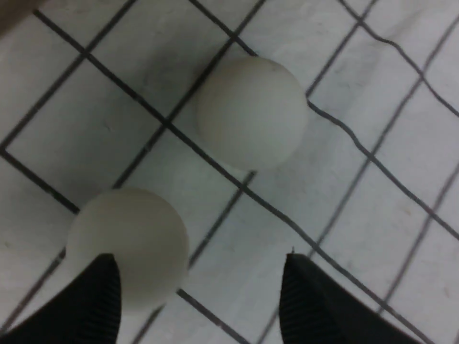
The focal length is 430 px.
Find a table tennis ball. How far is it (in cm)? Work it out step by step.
Position in the image: (252, 115)
Edge pixels: (252, 57), (252, 169)
Span in the image = 169 - 57 = 112 px
Real span ≈ 4.4 cm
Depth = focal length · real span / span in the image = 430 · 4.4 / 112 = 16.9 cm
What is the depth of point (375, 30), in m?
0.217
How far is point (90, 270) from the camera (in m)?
0.104
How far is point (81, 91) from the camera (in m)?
0.174
